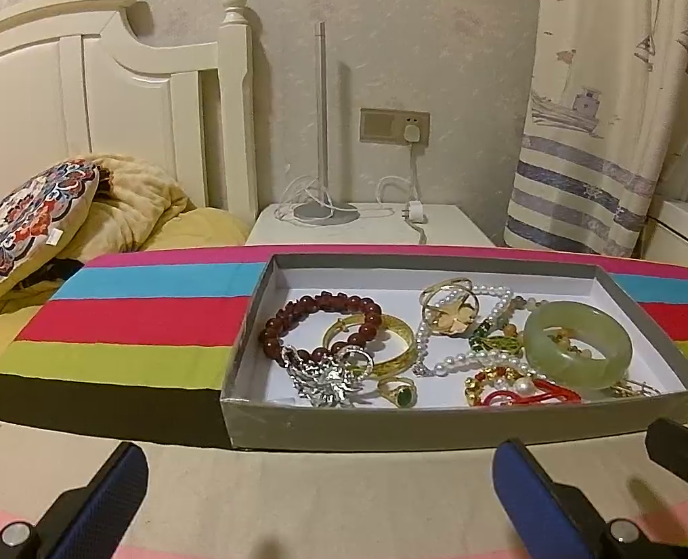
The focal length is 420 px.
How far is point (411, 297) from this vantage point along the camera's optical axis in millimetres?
327

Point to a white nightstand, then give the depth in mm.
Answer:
[370, 224], 916 mm

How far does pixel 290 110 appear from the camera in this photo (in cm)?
97.6

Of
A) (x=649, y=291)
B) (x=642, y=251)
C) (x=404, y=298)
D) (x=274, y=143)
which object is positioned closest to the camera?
(x=404, y=298)

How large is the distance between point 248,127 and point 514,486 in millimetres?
984

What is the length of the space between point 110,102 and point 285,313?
94.8 centimetres

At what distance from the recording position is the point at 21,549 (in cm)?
4.8

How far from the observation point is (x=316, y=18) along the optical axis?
2.868ft

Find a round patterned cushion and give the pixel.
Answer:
(32, 228)

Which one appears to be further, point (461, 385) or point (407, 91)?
point (407, 91)

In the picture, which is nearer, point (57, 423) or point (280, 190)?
point (57, 423)

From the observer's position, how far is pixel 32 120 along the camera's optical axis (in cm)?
86.6

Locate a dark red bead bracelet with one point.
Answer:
(316, 319)

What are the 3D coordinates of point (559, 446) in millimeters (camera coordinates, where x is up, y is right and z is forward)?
(-86, 118, 190)

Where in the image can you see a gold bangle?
(384,349)

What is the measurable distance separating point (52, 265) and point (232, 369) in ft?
2.306

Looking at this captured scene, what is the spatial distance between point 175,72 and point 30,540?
103.7 centimetres

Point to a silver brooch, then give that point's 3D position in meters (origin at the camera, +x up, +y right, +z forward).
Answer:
(326, 380), at (-0.056, -0.009, 0.227)

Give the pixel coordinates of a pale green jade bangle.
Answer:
(577,345)

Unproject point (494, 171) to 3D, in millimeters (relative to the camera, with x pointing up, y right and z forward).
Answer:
(300, 407, 1057)

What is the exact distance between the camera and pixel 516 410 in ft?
0.588

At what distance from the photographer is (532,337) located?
9.41 inches

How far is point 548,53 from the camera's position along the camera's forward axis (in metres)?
0.699
